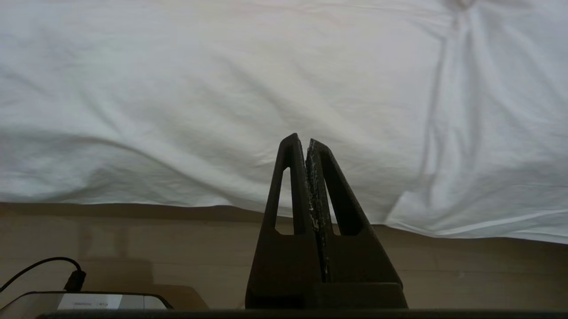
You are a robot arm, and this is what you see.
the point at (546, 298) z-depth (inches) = 29.1
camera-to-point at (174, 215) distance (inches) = 32.9
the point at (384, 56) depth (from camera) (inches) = 14.3
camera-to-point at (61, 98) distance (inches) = 14.1
